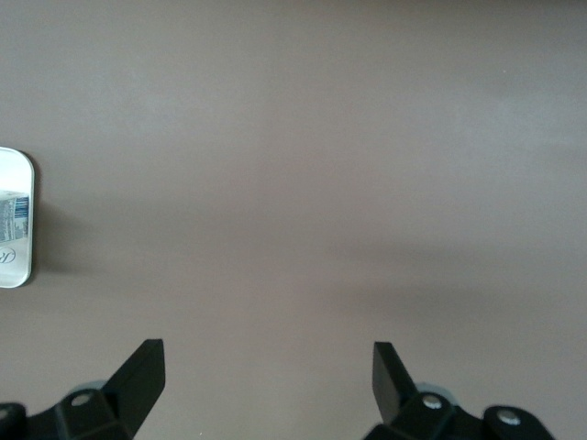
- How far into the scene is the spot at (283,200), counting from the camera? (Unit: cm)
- Maybe 55.6 cm.
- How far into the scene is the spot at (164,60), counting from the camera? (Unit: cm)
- It's 51.7 cm away.
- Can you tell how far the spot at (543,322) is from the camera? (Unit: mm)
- Looks like 602 mm.
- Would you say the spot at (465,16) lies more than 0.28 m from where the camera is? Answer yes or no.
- yes
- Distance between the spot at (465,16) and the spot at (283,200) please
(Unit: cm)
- ~38.2 cm
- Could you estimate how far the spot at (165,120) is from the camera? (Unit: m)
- The depth is 0.531 m.
